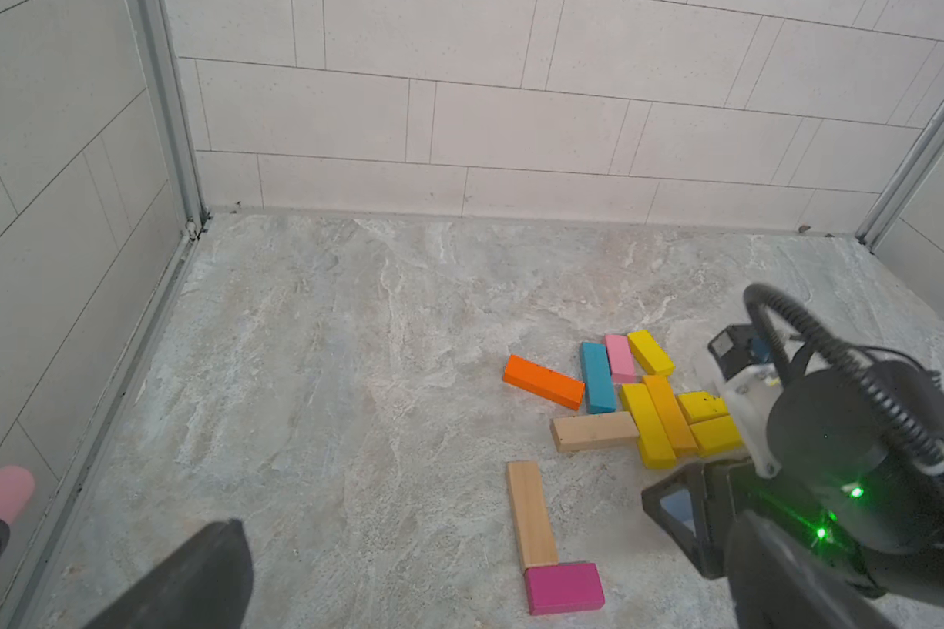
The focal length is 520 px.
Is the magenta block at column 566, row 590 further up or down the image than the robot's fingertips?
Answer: down
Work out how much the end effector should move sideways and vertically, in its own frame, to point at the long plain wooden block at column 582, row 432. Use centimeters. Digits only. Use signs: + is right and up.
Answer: (+9.0, -29.8)
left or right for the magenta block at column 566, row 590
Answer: right
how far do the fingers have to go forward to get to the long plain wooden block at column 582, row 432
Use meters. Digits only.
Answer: 0.317
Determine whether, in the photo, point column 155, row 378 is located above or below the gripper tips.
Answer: above
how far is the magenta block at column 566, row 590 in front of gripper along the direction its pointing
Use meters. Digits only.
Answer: 0.185
